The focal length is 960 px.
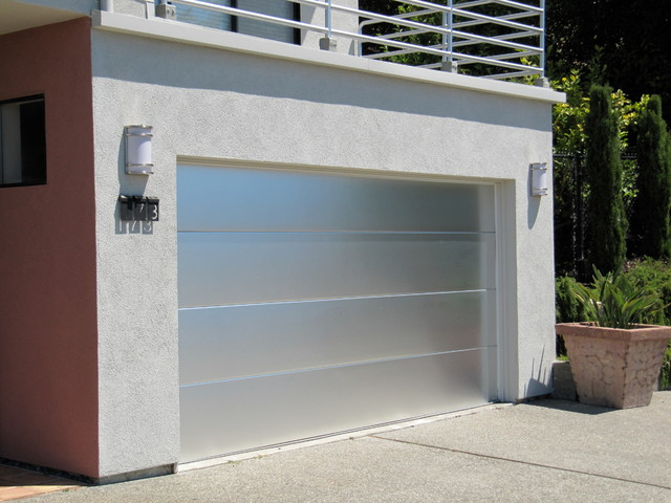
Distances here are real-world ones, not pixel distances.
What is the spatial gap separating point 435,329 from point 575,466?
2658 millimetres

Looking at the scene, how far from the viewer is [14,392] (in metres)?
7.64

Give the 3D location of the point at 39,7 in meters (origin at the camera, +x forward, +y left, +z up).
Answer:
(6.71, 2.08, 1.71)

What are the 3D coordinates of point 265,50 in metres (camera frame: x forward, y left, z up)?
(8.04, 0.59, 1.69)

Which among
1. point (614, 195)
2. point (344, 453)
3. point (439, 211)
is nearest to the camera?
point (344, 453)

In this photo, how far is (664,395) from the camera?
11195mm

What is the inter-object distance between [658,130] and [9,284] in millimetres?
10300

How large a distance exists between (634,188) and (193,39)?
975 centimetres

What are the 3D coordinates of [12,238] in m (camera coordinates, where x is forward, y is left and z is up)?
(7.65, 2.59, 0.10)

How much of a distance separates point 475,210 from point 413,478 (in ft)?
13.3

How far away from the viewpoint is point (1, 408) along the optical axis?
7.77m

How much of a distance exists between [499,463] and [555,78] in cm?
1413

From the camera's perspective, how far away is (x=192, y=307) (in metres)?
7.80

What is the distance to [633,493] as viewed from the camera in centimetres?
695

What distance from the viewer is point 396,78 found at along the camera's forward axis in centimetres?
938

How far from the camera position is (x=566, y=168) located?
14594 mm

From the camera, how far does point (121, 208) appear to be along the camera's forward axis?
7.12 meters

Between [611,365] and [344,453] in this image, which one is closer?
[344,453]

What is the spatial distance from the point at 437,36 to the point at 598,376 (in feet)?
42.3

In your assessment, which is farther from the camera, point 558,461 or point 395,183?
point 395,183

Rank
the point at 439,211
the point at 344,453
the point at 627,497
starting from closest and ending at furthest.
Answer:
the point at 627,497, the point at 344,453, the point at 439,211

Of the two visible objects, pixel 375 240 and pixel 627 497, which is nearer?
pixel 627 497

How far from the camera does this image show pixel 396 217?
970cm
